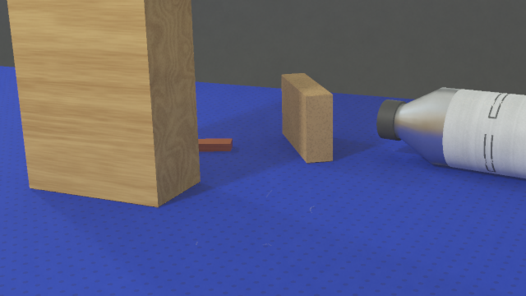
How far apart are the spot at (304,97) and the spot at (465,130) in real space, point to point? 11.8 cm.
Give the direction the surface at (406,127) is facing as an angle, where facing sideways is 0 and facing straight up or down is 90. 3°.
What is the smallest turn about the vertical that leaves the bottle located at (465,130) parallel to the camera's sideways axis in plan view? 35°.
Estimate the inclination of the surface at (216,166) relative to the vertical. 90°.
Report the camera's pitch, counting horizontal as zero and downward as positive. 16°.
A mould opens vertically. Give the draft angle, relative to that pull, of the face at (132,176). 0°.
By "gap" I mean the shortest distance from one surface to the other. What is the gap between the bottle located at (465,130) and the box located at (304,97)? 3.3 cm.
